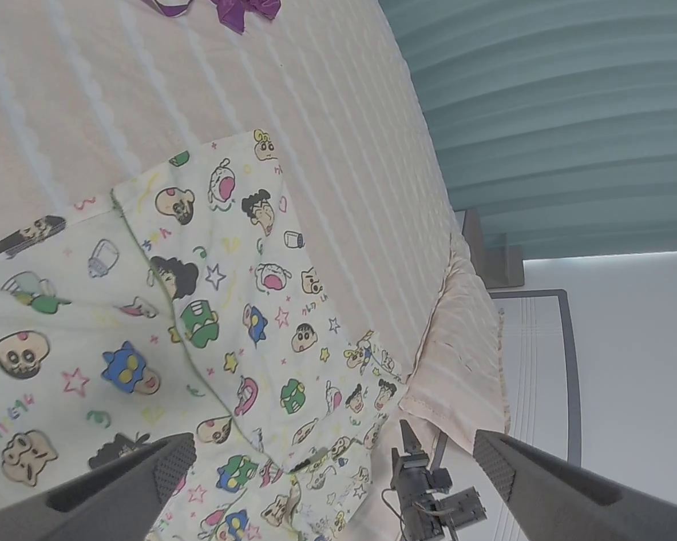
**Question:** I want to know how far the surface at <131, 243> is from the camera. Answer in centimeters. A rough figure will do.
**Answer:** 24 cm

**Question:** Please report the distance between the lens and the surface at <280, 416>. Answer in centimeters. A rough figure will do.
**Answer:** 36 cm

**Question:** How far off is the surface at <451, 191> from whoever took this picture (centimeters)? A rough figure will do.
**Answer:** 155 cm

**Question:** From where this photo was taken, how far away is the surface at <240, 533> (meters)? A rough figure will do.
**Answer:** 0.27 m

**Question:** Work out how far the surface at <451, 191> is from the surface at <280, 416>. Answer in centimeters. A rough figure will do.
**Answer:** 151 cm

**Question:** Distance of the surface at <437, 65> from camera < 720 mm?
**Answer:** no

